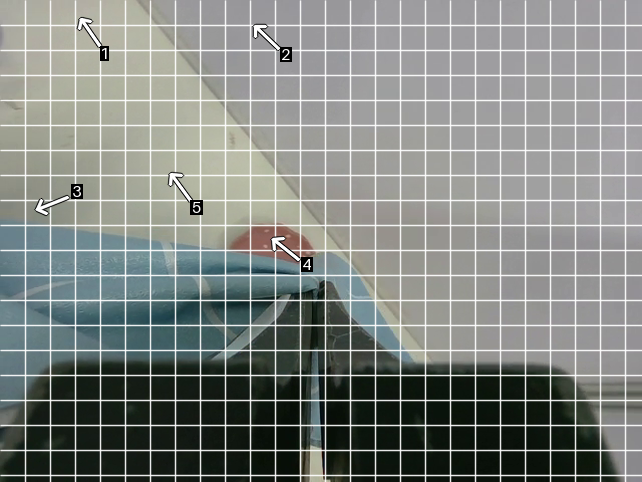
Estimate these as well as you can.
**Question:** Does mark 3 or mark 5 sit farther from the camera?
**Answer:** mark 5

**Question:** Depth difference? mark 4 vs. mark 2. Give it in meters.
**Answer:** about 0.086 metres

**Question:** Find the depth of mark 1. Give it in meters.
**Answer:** about 0.541 metres

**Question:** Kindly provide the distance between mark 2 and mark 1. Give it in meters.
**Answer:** about 0.241 metres

